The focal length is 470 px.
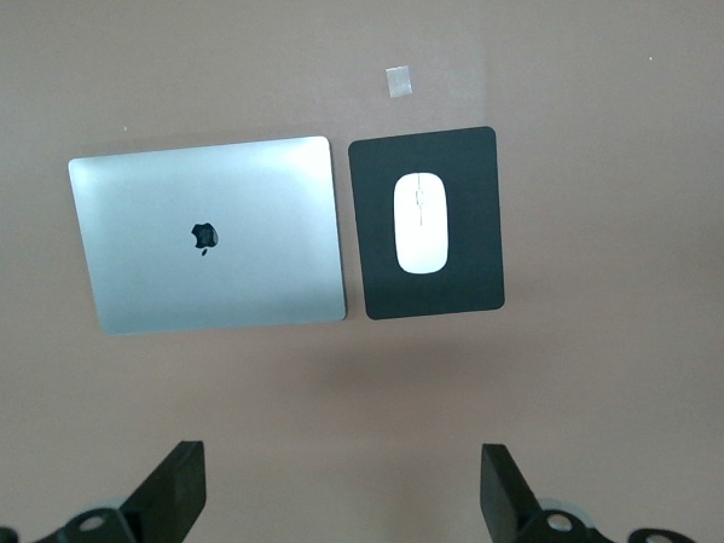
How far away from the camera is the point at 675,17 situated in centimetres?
47.7

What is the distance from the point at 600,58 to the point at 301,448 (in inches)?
22.62

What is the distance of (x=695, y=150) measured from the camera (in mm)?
500

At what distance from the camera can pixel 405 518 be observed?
2.021ft

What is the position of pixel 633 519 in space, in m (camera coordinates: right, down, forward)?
(0.354, 0.323, 0.592)

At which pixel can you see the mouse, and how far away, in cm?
(421, 224), 53.6 cm

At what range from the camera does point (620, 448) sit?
57.4 centimetres

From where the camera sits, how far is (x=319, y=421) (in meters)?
0.596

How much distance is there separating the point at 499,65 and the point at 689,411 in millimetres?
472

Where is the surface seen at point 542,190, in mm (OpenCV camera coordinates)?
(202, -91, 521)

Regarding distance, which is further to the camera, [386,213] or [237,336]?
[237,336]

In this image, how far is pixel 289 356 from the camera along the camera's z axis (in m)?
0.582

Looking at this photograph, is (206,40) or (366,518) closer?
(206,40)

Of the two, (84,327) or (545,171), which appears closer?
(545,171)

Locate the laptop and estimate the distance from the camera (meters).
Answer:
(207, 236), 0.548 meters

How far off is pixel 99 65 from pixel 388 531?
2.208ft

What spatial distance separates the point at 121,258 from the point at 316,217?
240 mm

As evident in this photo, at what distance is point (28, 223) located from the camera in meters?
0.573

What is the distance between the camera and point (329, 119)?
52.3 centimetres
